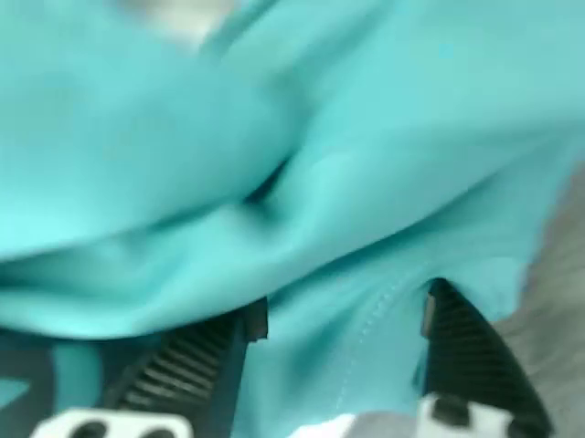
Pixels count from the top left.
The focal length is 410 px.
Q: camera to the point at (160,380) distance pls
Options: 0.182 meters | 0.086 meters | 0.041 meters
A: 0.086 meters
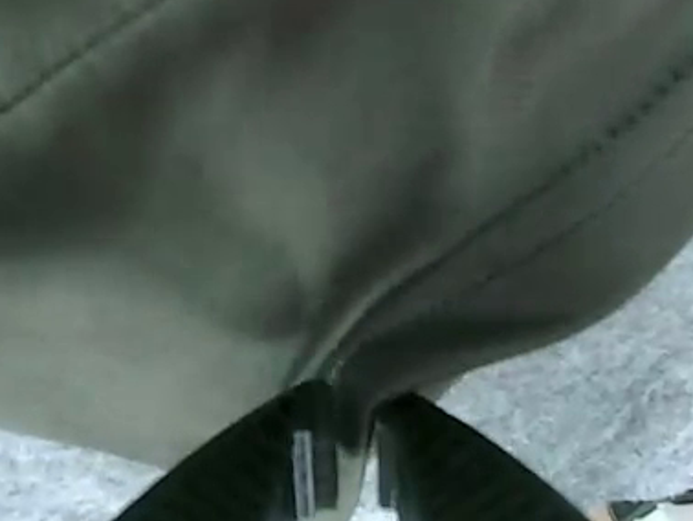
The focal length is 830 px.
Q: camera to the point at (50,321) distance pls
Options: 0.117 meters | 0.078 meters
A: 0.117 meters
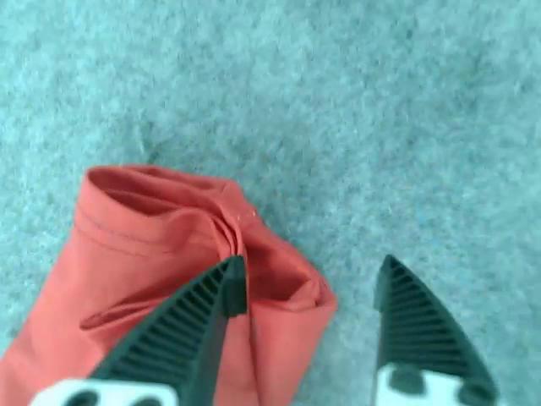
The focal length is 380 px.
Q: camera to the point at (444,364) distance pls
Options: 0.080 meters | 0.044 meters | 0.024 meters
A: 0.080 meters
